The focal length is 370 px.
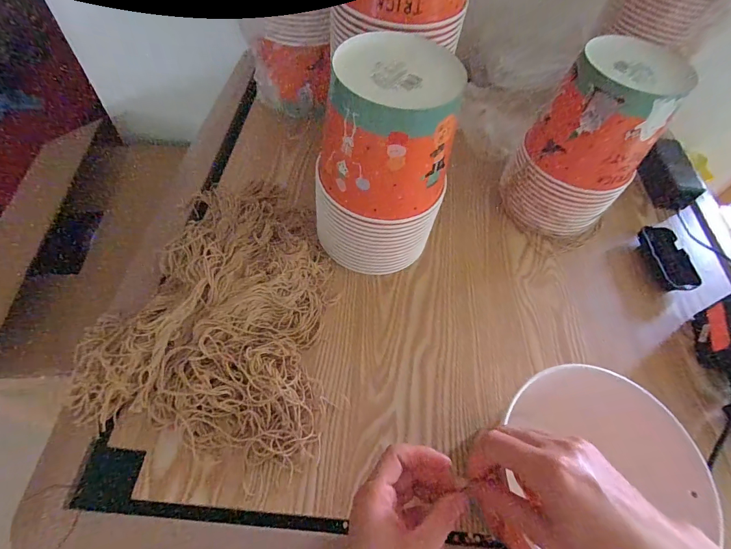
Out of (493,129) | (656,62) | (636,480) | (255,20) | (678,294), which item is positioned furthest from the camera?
(493,129)

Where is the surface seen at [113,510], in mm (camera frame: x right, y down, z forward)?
(-239, 223, 350)

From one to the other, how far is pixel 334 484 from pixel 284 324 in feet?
0.583

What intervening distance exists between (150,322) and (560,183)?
21.47 inches

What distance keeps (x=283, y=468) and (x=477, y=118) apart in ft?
2.155

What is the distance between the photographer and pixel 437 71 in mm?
369

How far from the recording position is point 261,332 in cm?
42.3

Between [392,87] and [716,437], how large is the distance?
0.526 meters

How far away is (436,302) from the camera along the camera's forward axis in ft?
1.636

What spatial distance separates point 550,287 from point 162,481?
1.717 feet

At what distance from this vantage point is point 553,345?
1.566 feet

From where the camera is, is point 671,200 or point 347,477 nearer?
point 347,477

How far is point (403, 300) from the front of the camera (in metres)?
0.494

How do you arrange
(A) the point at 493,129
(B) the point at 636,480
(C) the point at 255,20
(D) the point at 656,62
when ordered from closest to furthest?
(B) the point at 636,480 < (D) the point at 656,62 < (C) the point at 255,20 < (A) the point at 493,129

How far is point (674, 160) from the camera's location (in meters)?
0.611

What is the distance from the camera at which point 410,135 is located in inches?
13.32

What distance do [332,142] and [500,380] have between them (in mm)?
336

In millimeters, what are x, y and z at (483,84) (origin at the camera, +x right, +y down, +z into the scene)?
(233, -375, 733)

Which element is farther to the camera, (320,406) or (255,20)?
(255,20)

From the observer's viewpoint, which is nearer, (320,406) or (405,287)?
(320,406)

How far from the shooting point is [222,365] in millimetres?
386

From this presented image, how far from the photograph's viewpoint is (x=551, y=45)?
664mm

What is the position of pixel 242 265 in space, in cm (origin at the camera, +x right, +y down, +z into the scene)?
(-14.9, -1.0, 44.6)
